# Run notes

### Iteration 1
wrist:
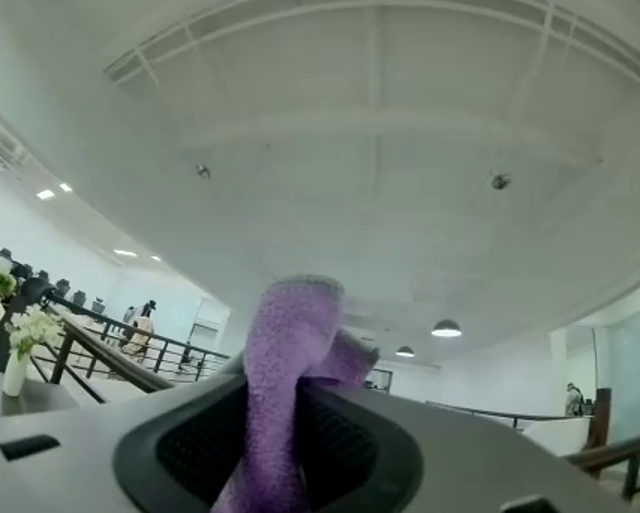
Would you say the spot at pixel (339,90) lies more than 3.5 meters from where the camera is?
No
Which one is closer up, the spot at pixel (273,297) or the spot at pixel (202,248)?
The spot at pixel (273,297)
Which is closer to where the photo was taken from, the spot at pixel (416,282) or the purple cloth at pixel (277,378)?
The purple cloth at pixel (277,378)

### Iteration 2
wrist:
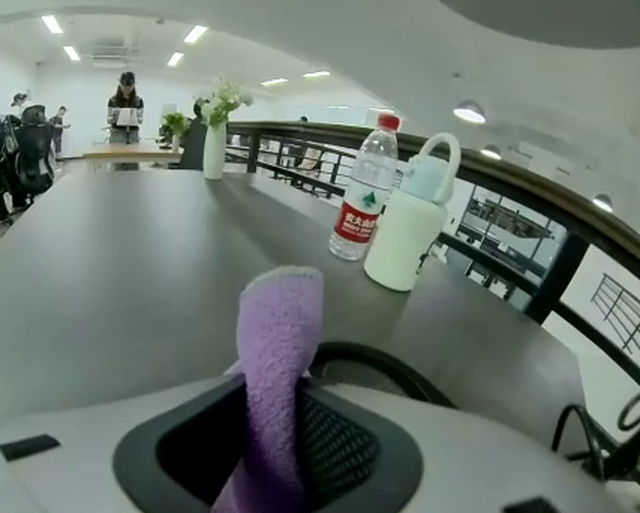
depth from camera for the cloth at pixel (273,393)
~0.09 meters
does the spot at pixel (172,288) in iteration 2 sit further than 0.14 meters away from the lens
Yes
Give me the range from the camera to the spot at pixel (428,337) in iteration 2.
~0.25 meters
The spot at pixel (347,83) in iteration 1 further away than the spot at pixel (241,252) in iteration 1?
No
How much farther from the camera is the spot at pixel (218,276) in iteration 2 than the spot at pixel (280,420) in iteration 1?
0.15 meters
